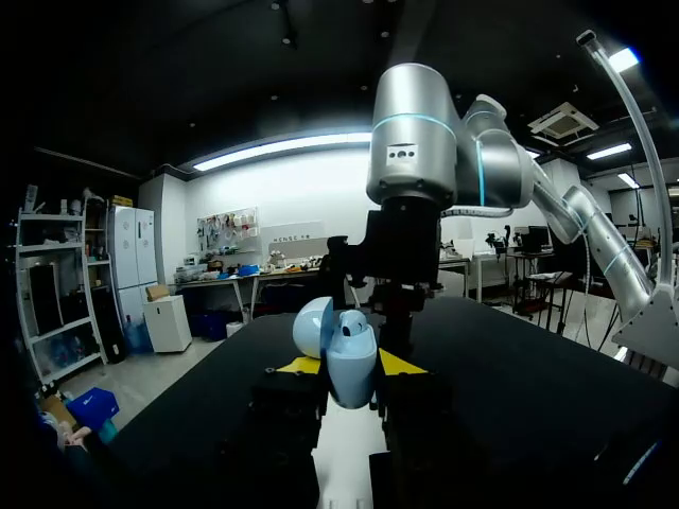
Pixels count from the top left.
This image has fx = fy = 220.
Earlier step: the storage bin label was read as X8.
1. Depth of the pale blue earbud case at column 345, row 354 from the viewer? Report lengths in feet. Digits only.
0.3
2. Compute the depth of the point at column 527, row 198 in camera coordinates. Report lengths in feet. Digits only.
0.8
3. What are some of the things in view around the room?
Robot arm, dark table, metal shelves, white cabinets, workbench, ceiling lights
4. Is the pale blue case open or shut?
The pale blue case looks open.
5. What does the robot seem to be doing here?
It seems to be handling a small pale blue case with its grippers above a dark table.
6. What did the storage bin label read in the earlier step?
The storage bin label read X8.
7. Depth of the point at column 303, row 273 from the viewer? Report lengths in feet. Digits only.
8.3
